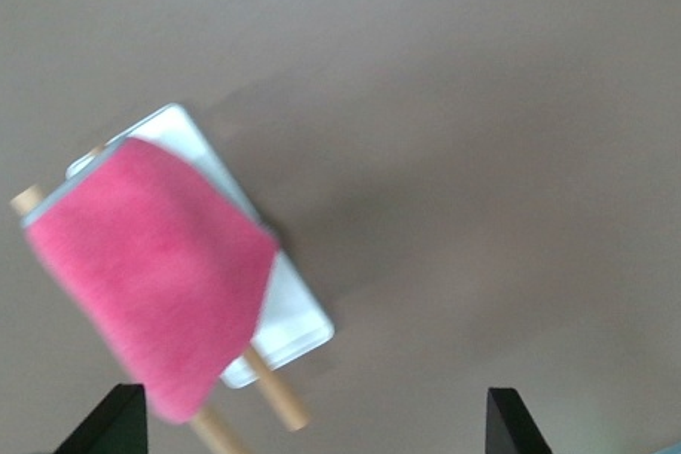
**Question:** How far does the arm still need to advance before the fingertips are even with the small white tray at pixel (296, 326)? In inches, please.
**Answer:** I'd say 13.1 inches.

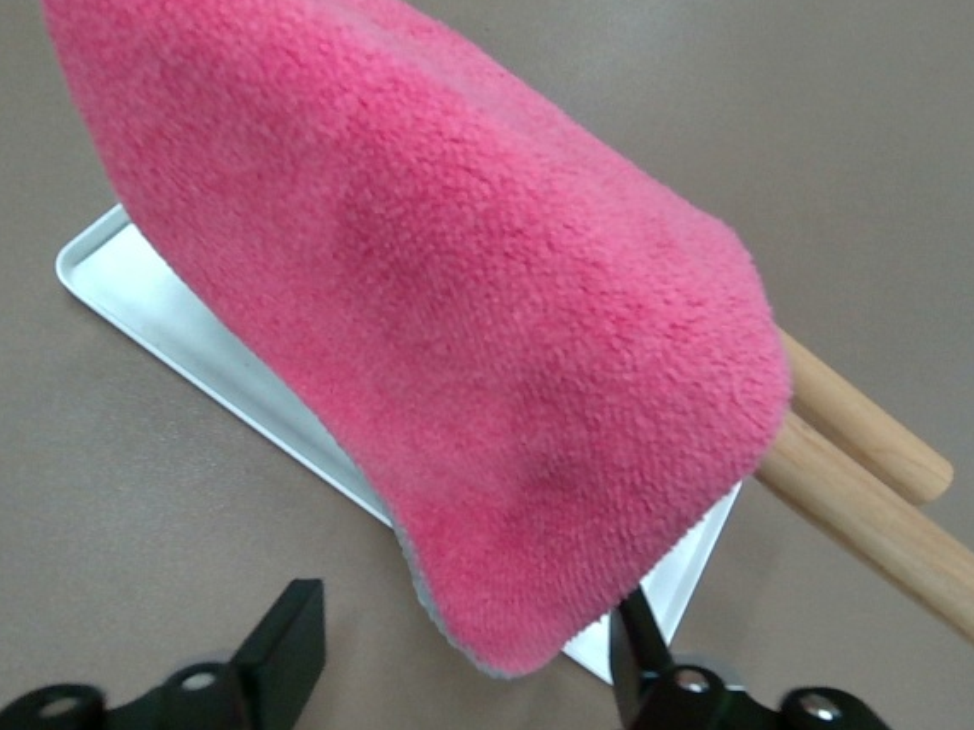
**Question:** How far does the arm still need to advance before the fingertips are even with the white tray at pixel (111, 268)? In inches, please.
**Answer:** I'd say 2.5 inches.

